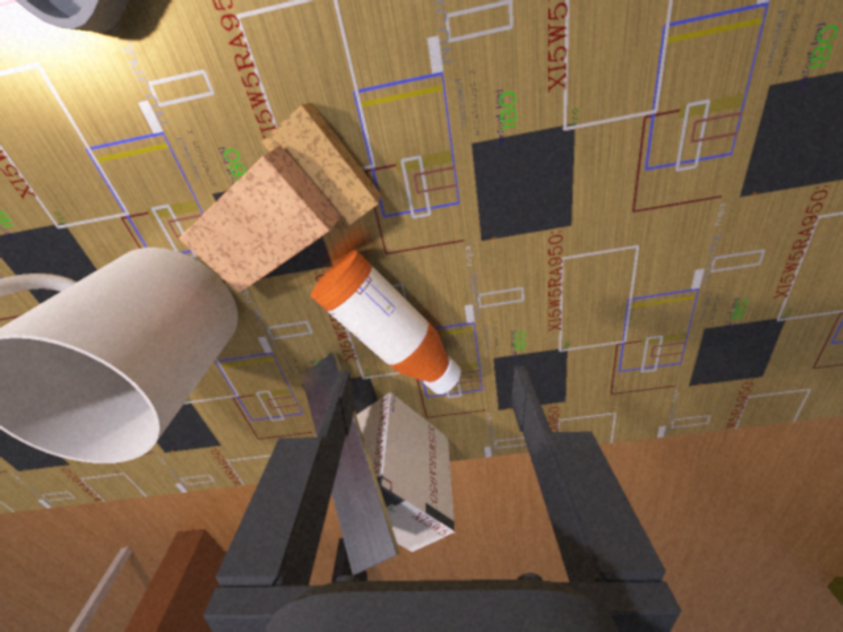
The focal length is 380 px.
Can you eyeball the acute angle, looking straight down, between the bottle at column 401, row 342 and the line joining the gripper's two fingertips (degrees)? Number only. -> 52
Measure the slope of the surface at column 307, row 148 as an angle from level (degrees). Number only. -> 0
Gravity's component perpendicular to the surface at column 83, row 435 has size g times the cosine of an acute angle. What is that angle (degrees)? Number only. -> 90
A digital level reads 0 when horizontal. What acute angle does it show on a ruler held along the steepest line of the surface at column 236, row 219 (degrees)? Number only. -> 14
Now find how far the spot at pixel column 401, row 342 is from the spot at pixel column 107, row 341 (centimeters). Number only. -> 16.8
